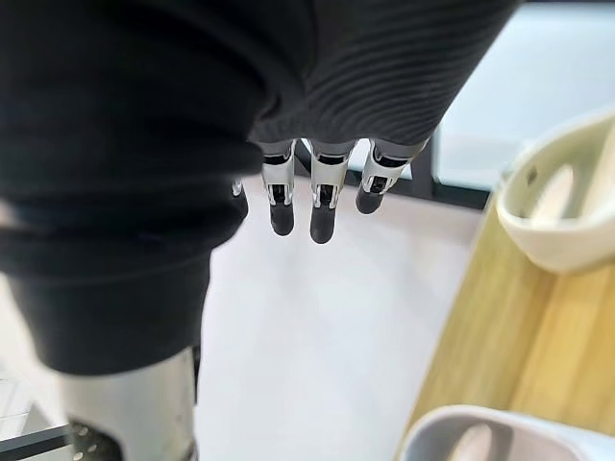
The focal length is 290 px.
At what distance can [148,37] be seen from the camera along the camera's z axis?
0.035 metres

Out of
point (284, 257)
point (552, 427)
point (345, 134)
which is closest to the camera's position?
point (345, 134)

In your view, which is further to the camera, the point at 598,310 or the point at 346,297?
the point at 346,297

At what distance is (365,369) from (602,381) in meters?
0.284

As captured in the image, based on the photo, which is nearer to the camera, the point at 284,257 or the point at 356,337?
the point at 356,337

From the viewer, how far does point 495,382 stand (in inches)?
10.68

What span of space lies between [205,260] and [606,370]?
8.32 inches

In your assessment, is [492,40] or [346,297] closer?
[492,40]

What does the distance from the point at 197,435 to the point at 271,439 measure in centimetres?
15.0

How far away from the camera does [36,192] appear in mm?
41

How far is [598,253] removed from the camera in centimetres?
17.0

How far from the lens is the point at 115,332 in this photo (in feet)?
0.170

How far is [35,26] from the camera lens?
0.099 feet

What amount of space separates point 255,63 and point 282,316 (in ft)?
1.506

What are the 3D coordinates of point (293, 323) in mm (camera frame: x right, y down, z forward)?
(-11, 133, 467)

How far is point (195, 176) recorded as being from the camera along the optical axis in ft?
0.161

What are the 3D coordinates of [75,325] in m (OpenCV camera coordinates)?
(-0.038, 0.014, 0.049)

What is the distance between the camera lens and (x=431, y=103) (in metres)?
0.065

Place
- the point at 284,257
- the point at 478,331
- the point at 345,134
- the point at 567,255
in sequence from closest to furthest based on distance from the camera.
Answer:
the point at 345,134, the point at 567,255, the point at 478,331, the point at 284,257

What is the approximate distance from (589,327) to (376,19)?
22.3 cm

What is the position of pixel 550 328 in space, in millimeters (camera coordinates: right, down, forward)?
(184, 65, 212)

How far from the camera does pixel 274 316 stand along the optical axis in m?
0.484

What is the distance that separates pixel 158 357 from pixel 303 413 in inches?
17.33
